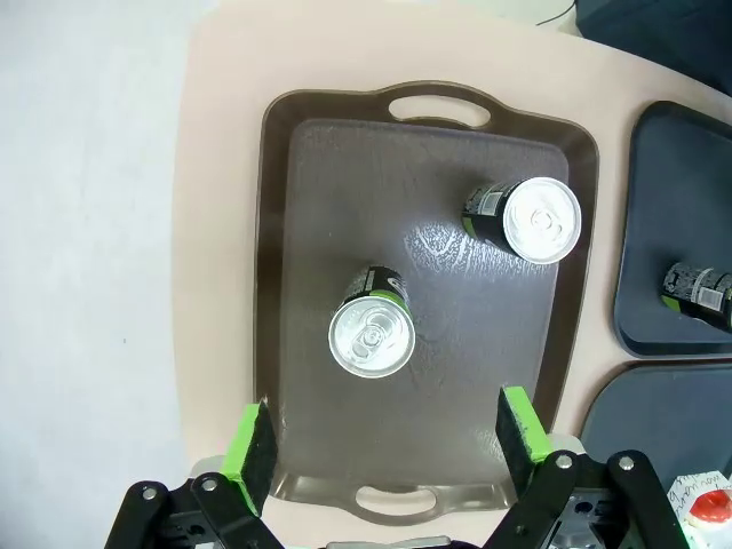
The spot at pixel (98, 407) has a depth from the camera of 40 centimeters.
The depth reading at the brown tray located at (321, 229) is 34 centimeters.
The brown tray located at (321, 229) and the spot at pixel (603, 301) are 28 centimeters apart.
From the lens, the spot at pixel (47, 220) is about 34 centimeters away.
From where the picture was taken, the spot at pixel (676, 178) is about 33 centimeters away.
